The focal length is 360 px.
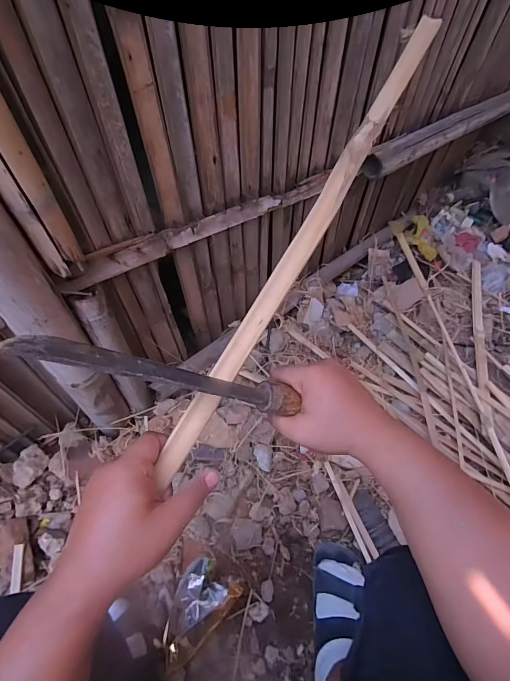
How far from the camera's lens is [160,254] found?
1.854 feet

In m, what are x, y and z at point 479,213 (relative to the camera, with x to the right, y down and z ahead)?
(0.710, -0.401, 1.134)

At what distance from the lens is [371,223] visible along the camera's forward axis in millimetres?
1026

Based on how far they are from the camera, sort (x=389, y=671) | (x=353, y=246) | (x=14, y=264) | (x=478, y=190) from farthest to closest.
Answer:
(x=478, y=190) → (x=353, y=246) → (x=14, y=264) → (x=389, y=671)

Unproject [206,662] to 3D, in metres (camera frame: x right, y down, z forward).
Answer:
(-0.076, 0.504, 0.562)

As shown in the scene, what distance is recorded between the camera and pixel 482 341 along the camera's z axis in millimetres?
849

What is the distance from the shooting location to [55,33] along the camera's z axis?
34.9 cm

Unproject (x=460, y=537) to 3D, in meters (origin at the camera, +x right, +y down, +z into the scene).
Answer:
(0.153, 0.146, 0.267)

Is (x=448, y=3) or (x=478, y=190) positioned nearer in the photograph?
(x=448, y=3)

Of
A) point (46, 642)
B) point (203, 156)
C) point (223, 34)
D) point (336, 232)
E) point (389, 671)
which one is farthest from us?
point (336, 232)

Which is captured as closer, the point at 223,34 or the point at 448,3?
the point at 223,34

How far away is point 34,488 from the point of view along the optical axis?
0.645 metres

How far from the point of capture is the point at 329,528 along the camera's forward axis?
691 millimetres

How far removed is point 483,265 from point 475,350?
12.27 inches

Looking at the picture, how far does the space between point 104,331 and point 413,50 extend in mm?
551

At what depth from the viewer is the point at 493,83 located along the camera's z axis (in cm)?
97.6

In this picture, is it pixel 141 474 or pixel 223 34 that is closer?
pixel 141 474

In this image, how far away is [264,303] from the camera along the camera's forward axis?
36.3cm

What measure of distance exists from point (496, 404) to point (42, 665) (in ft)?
2.745

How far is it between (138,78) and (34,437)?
24.41 inches

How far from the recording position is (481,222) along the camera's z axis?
1.128m

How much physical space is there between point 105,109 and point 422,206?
101.9 cm

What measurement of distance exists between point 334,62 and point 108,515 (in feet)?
2.325
